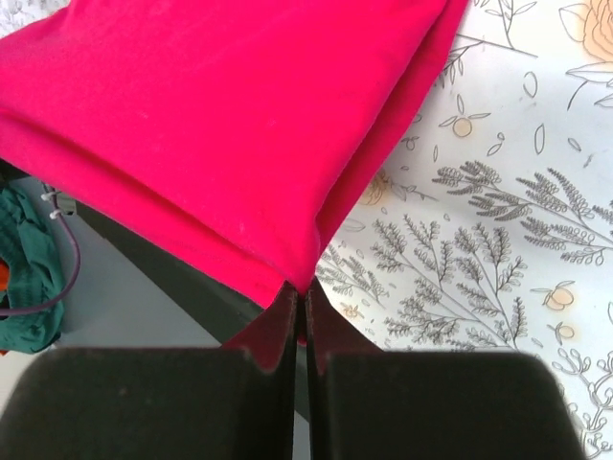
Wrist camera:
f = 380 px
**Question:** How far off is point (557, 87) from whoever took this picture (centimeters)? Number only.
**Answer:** 16.0

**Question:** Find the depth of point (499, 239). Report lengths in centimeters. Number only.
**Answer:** 19.6

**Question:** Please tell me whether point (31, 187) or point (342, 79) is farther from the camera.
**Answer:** point (31, 187)

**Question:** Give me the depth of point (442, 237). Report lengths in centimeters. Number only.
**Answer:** 21.3

